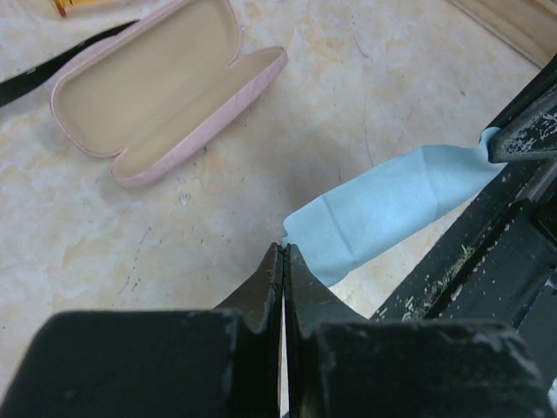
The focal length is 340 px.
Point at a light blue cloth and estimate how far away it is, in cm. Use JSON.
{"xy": [366, 215], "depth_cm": 15.0}
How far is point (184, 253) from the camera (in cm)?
24.5
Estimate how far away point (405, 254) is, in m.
0.296
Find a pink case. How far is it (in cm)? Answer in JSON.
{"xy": [150, 93], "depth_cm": 25.8}
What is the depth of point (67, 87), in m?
0.207
